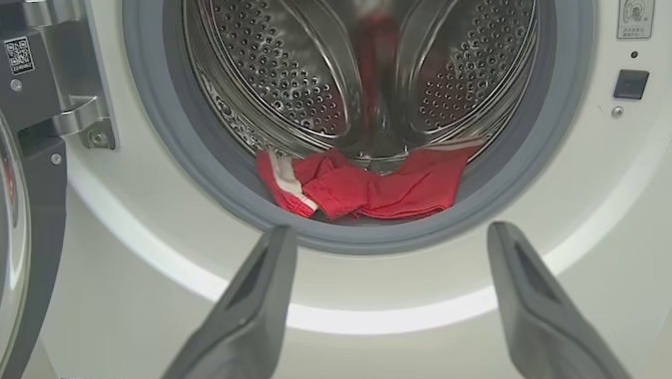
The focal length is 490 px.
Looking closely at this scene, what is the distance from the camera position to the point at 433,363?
17.62 inches

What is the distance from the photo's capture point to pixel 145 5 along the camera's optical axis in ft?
1.061

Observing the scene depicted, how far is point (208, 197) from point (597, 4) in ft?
1.035

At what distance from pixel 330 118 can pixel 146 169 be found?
1.121 feet

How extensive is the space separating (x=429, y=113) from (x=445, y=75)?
0.194 feet

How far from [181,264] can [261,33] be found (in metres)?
0.327

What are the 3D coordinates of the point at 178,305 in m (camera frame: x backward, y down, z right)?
(-0.429, 0.097, -0.129)

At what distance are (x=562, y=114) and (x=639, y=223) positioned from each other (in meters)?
0.109

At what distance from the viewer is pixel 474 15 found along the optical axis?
0.595 metres

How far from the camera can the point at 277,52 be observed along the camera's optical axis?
0.637 m

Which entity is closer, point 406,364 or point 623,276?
point 623,276

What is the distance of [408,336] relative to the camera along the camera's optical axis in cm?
43.2

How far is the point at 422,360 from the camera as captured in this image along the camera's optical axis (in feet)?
1.462

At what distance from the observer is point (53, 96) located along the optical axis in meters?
0.317

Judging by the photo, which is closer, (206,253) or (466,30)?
(206,253)

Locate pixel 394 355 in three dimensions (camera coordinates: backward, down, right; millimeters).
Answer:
(-445, 149, 53)

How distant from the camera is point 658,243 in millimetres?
367

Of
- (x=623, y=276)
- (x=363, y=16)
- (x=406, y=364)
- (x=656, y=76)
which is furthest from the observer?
(x=363, y=16)

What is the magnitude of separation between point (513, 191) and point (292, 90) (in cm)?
37.1

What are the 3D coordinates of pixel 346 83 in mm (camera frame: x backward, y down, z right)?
(-667, -142, 15)

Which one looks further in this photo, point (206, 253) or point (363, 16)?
point (363, 16)

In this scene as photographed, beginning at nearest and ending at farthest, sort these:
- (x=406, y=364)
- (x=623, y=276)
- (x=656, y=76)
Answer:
(x=656, y=76)
(x=623, y=276)
(x=406, y=364)

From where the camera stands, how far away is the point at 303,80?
661mm
